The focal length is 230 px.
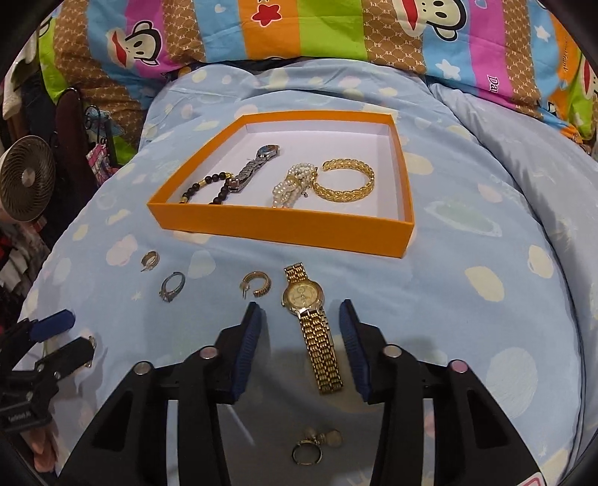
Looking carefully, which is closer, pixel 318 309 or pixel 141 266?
pixel 318 309

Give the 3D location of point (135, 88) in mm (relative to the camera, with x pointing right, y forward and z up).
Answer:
(-500, 434, 495)

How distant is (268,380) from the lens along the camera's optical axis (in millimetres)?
103

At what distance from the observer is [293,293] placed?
13.1 centimetres

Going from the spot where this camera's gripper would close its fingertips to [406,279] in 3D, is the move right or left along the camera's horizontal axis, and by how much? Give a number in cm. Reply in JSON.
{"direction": "right", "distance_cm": 6.3}

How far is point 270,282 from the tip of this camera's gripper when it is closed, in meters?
0.029

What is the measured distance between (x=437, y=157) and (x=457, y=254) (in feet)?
0.484

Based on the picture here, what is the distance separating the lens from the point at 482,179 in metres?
0.188

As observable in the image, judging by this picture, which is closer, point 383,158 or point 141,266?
point 141,266

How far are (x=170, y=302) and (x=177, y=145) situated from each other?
0.311m

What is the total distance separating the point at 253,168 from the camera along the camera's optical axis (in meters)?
0.224

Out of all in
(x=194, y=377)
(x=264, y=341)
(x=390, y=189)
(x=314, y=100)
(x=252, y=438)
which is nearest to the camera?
(x=194, y=377)

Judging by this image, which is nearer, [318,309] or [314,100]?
[318,309]

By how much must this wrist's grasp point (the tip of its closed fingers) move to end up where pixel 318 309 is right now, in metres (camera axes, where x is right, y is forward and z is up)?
(0.009, -0.007, 0.005)

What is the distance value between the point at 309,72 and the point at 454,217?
444 mm

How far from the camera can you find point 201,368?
6.6 cm

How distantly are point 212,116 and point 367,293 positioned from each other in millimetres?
469

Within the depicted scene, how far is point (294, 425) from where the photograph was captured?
8.7cm

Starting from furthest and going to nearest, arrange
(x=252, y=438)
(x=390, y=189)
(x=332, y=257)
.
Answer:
1. (x=390, y=189)
2. (x=332, y=257)
3. (x=252, y=438)

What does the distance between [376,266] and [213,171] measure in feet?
0.682

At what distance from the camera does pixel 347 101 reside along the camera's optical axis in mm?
332

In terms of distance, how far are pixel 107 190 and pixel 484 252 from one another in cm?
50.1

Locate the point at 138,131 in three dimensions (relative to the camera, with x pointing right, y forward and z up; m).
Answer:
(-0.524, 0.538, 0.389)

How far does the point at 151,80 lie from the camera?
44.7cm

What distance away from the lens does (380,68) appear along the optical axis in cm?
35.1

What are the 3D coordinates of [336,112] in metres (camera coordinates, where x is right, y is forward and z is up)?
(0.046, 0.255, 0.178)

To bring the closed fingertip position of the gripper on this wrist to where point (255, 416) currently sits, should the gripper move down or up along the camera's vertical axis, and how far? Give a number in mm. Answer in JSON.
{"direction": "down", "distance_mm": 45}
